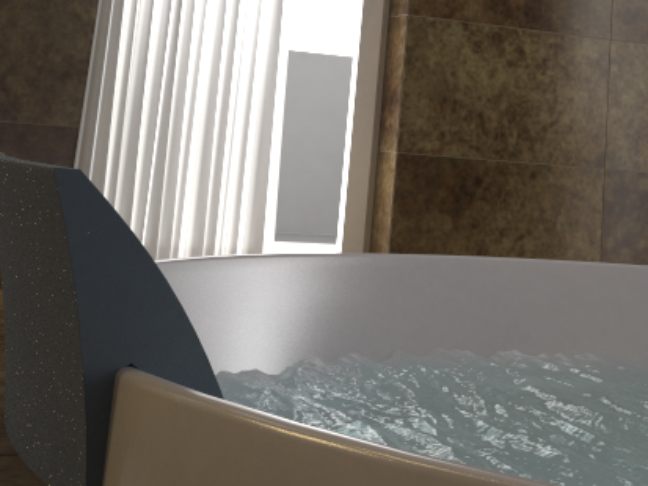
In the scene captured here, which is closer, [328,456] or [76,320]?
[328,456]

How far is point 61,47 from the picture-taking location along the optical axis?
10.7ft

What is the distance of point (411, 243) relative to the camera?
3.63 m

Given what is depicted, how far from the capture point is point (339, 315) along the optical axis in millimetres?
1968

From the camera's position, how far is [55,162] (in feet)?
10.7

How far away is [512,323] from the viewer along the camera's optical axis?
2140mm

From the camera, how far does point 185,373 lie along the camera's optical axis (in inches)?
37.6

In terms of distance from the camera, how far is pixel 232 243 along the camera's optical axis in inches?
134

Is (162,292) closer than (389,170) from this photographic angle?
Yes

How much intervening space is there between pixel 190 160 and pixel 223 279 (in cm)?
160

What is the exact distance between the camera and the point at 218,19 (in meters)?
3.33

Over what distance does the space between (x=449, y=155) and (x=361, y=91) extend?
0.29 m

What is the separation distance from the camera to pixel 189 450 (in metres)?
0.86

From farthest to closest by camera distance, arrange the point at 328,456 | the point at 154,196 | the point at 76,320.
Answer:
the point at 154,196 > the point at 76,320 > the point at 328,456

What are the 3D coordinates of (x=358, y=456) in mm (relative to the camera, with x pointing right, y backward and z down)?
(19, -760, 105)

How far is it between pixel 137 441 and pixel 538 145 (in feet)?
9.64

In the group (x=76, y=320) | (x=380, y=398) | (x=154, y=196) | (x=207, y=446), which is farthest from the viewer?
(x=154, y=196)

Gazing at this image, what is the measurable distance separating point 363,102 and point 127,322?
9.03ft

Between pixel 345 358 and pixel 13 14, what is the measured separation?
1.62m

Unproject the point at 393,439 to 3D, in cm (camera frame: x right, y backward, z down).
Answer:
(7, -140, 18)

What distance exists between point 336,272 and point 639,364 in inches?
19.1

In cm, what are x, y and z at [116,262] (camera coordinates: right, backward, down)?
(-13, -93, 1)
